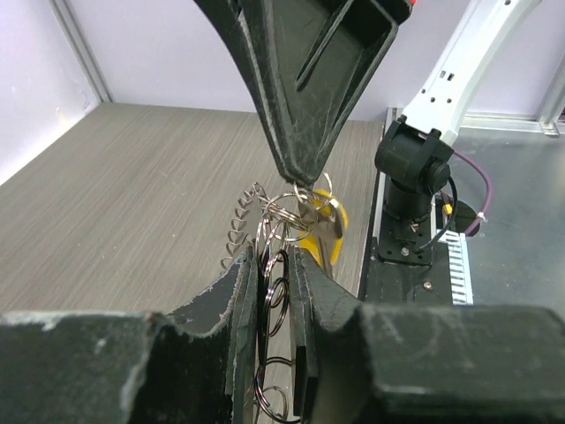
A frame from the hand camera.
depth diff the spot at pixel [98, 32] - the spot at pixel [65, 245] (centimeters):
23
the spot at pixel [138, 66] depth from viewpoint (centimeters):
81
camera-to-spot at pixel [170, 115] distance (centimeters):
81
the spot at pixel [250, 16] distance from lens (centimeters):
13
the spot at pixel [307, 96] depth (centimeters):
13
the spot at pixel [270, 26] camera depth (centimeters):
12
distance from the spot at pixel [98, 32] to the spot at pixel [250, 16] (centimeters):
83
